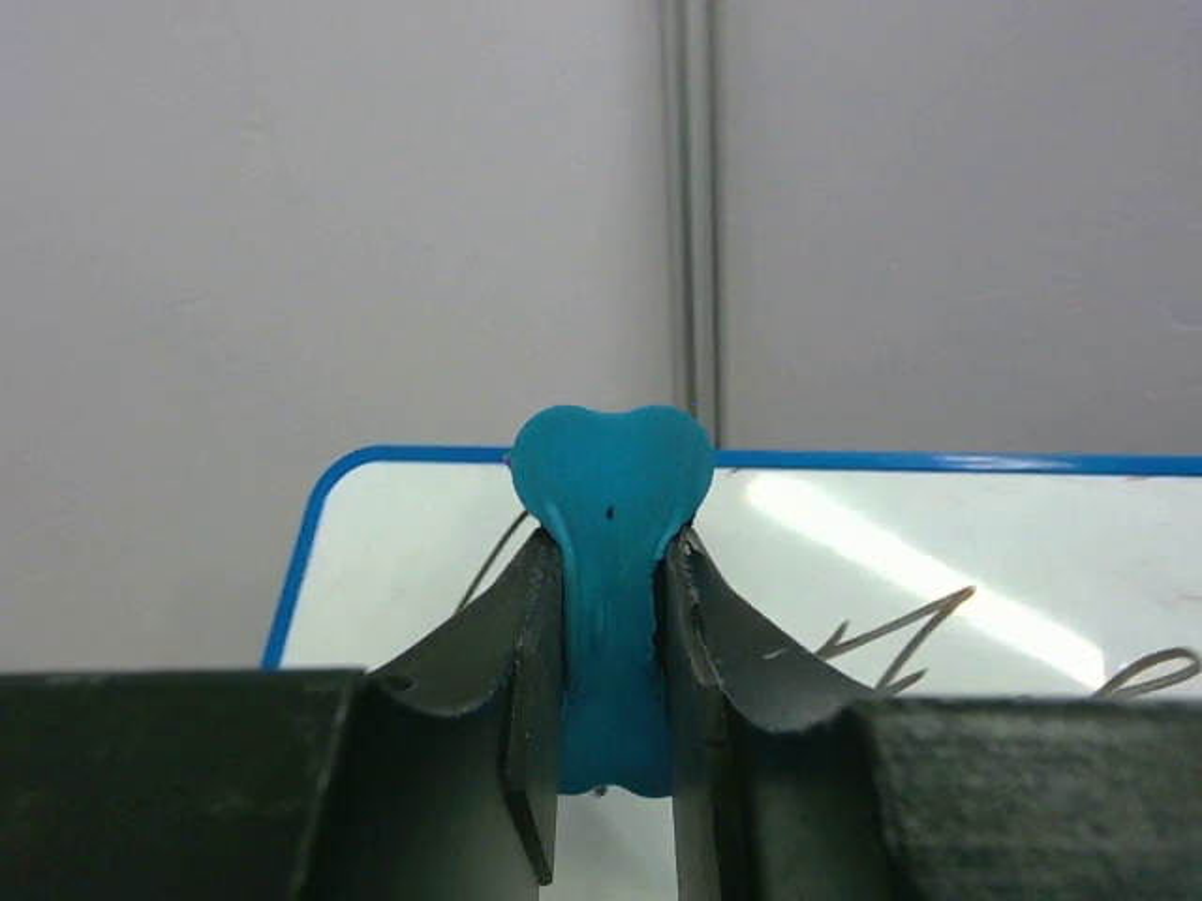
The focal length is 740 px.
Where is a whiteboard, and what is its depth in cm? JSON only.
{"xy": [1075, 549], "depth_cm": 18.6}
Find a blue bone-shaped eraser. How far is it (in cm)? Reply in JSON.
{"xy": [611, 483], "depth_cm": 12.6}
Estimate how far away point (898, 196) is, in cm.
43.9
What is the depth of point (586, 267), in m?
0.477
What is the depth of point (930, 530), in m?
0.195
